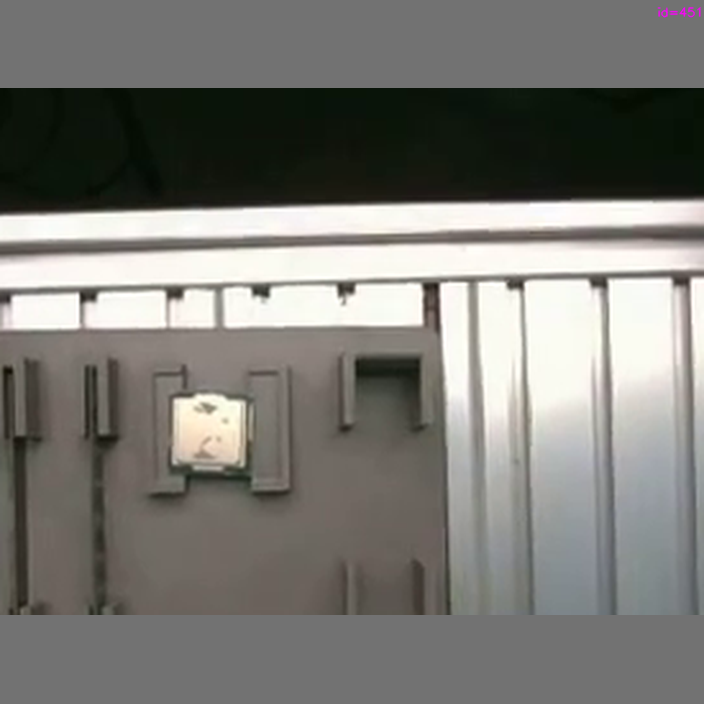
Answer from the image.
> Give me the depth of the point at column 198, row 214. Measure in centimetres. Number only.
48.6
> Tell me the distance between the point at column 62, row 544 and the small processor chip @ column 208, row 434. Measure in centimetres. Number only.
8.5
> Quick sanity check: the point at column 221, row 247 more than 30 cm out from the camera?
Yep
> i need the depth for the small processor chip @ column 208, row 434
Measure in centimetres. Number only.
45.4
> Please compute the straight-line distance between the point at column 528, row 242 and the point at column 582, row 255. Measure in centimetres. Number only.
2.6
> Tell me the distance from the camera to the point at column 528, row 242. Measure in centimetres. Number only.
49.2
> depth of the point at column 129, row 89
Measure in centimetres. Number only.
136.2
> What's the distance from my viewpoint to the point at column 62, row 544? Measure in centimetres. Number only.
45.6
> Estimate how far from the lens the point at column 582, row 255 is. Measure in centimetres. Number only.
49.1
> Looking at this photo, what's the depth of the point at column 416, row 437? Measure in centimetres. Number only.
47.1
